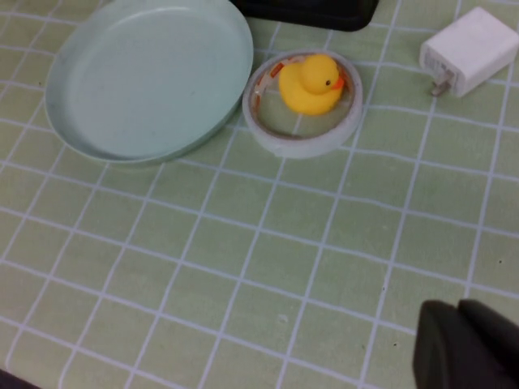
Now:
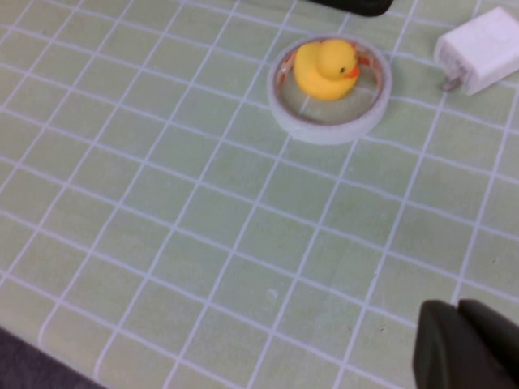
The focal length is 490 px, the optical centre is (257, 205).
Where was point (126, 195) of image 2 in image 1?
[131, 235]
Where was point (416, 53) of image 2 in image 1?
[401, 62]
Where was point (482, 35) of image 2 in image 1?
[465, 36]
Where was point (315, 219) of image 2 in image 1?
[318, 238]
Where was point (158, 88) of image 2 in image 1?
[153, 126]
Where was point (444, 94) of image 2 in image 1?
[434, 99]
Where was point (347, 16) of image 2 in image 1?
[330, 33]
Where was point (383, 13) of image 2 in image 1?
[366, 26]
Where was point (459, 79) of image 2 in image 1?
[447, 82]
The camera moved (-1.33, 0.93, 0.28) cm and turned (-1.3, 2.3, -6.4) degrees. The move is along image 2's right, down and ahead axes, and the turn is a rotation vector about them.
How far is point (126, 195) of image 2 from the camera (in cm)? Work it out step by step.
Same point in image 1: (131, 235)
Lens distortion: small
Corrected for the turn = (131, 235) rotated by (1.3, -2.3, 6.4) degrees = (108, 209)
Disparity in x = 108 − 126 = -18 px
Pixels from centre = 108 − 257 = -149 px
Depth = (focal length × move right − pixels from centre × move ahead) ÷ disparity = (490 × (-1.33) − (-149) × 0.28) ÷ (-18) = (-651.7 − (-41.72)) ÷ (-18) = -609.98 ÷ (-18) = 33.9 cm
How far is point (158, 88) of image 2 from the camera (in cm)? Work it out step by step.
Same point in image 1: (153, 126)
Lens distortion: small
Corrected for the turn = (153, 126) rotated by (1.3, -2.3, 6.4) degrees = (142, 101)
Disparity in x = 142 − 158 = -16 px
Pixels from centre = 142 − 257 = -115 px
Depth = (focal length × move right − pixels from centre × move ahead) ÷ disparity = (490 × (-1.33) − (-115) × 0.28) ÷ (-16) = (-651.7 − (-32.2)) ÷ (-16) = -619.5 ÷ (-16) = 38.7 cm
